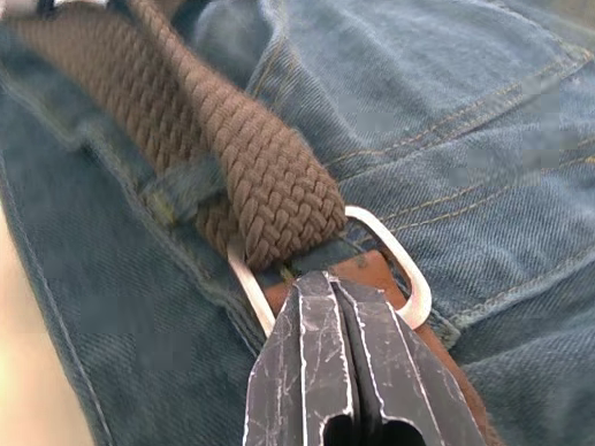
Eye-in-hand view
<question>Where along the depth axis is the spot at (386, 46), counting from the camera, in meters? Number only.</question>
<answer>0.204</answer>
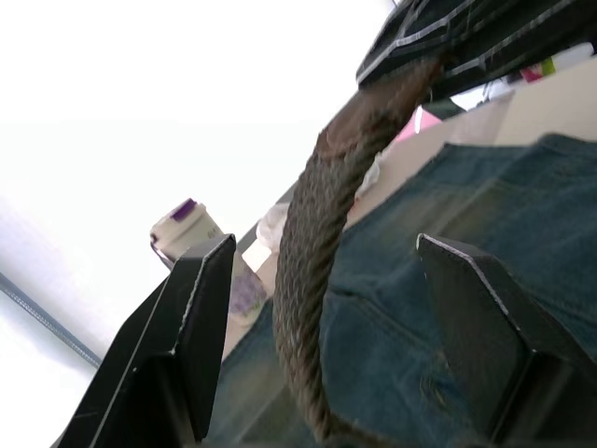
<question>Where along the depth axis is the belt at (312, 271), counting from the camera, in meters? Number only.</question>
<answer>0.087</answer>
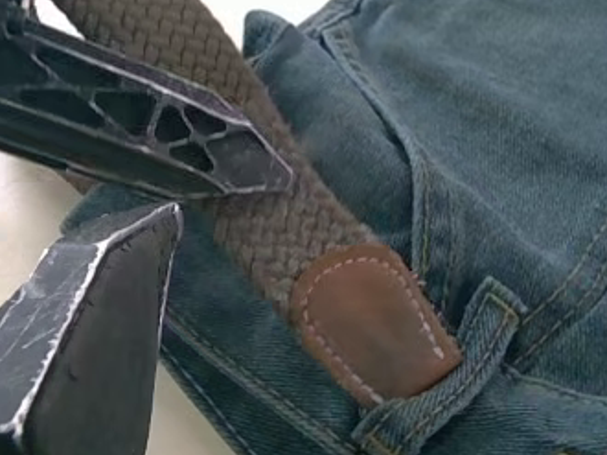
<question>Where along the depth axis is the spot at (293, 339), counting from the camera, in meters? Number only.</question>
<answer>0.180</answer>
